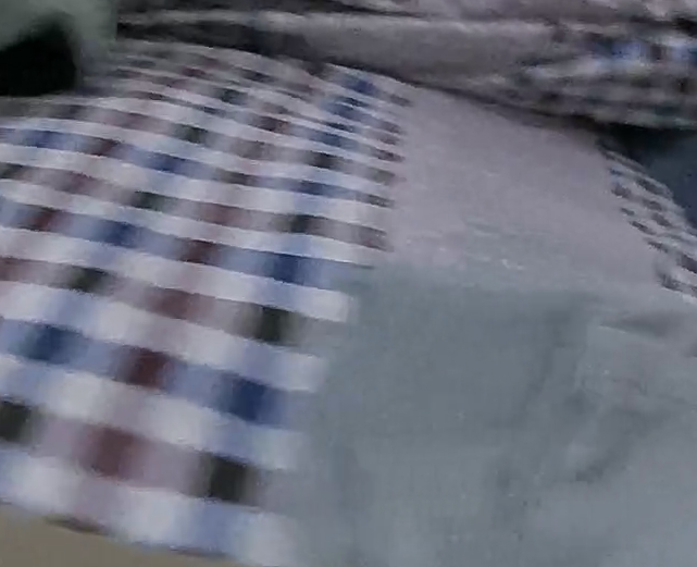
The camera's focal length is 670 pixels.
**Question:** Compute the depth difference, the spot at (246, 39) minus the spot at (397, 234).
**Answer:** 23.9 cm

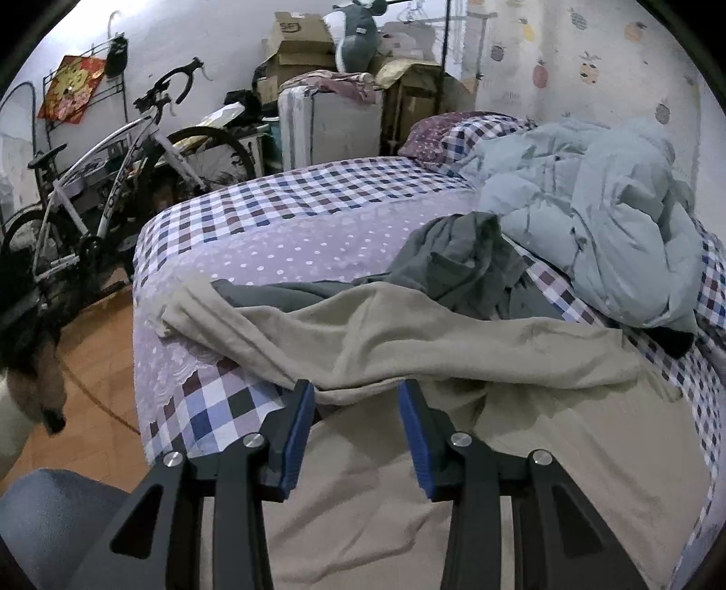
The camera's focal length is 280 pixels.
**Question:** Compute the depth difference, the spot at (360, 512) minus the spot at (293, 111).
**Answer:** -76.5 cm

